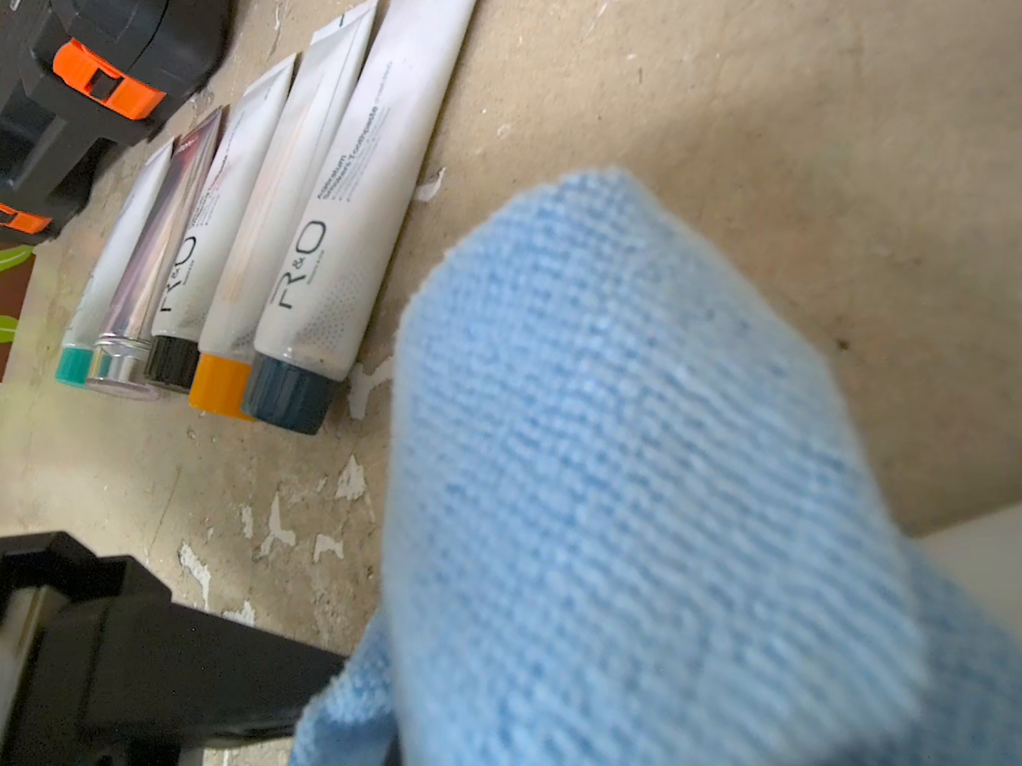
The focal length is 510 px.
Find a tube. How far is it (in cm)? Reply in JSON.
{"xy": [328, 72], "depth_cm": 21.2}
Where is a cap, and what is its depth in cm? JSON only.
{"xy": [288, 393], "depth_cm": 16.0}
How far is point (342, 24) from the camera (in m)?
0.226
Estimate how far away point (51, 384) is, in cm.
41.6
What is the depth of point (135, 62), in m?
0.296
